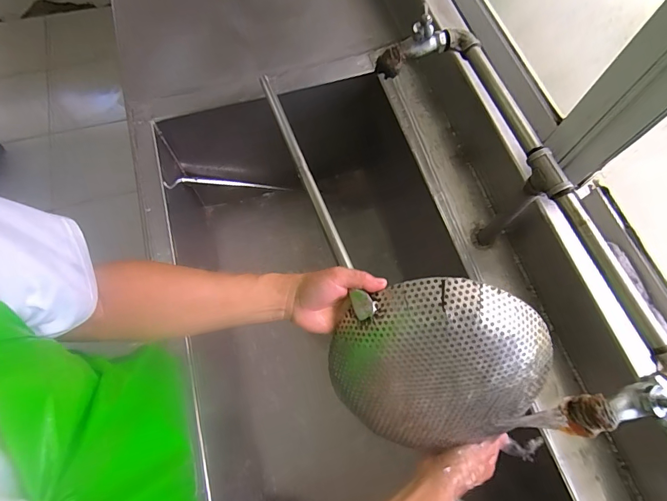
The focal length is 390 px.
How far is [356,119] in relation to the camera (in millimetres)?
842

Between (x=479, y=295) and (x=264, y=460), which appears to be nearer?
(x=479, y=295)

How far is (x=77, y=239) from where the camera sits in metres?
0.39

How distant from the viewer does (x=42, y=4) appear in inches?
71.85

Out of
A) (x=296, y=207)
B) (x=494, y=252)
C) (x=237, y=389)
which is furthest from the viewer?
(x=296, y=207)

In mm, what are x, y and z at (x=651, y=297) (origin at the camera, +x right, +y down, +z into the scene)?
(463, 69, 566)

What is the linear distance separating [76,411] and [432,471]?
0.42m

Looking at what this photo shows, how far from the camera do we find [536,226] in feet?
2.00

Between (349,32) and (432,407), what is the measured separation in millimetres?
764

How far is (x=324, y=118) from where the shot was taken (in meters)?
0.83

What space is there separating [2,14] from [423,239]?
2.22 metres

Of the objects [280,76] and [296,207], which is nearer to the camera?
[280,76]

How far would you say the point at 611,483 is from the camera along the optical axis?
52.2 cm

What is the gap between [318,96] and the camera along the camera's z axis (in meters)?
0.79

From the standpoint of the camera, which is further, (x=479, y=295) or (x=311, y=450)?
(x=311, y=450)

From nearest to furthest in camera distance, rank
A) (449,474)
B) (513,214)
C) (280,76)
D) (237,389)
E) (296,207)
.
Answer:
1. (449,474)
2. (513,214)
3. (280,76)
4. (237,389)
5. (296,207)

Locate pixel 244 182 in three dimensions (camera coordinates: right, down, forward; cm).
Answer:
(-22.2, -17.1, 97.5)

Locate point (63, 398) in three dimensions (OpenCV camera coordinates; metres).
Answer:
(-0.178, 0.097, 0.256)

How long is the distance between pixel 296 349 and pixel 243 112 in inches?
21.35

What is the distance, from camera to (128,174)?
89.79 inches

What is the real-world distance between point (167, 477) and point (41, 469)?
15.0cm

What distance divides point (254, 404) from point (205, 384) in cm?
12.1

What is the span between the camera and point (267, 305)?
0.47 meters
